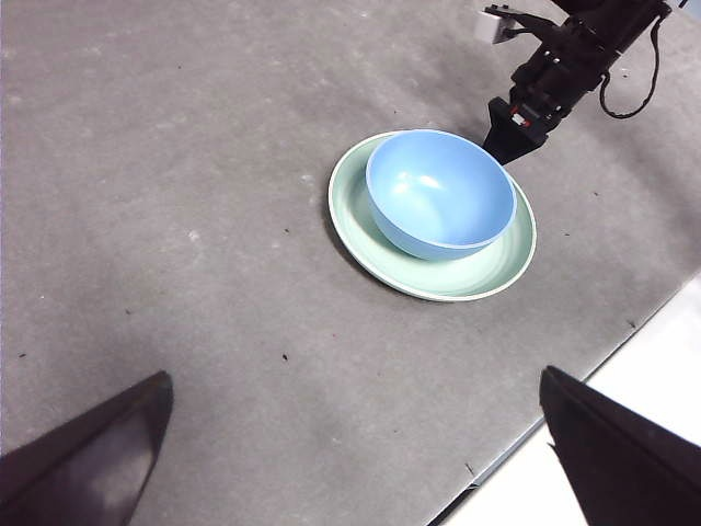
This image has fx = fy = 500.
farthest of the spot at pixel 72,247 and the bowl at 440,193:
the bowl at 440,193
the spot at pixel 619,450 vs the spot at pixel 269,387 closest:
the spot at pixel 619,450
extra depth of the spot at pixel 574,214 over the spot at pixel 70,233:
0.123 m
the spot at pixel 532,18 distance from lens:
0.446 m
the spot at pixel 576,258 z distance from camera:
0.497 m
